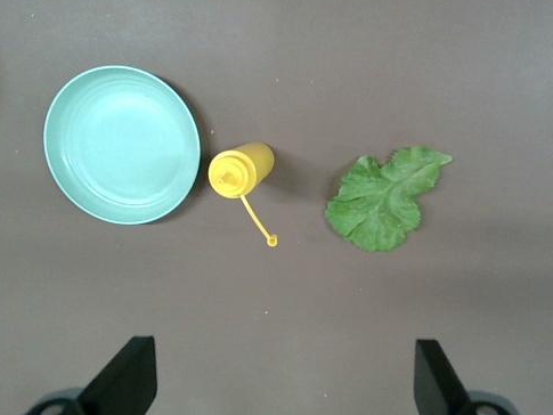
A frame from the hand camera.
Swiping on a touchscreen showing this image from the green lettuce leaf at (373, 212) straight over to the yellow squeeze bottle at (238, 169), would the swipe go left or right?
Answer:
Left.
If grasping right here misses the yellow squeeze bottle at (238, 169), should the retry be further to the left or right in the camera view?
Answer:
Left.
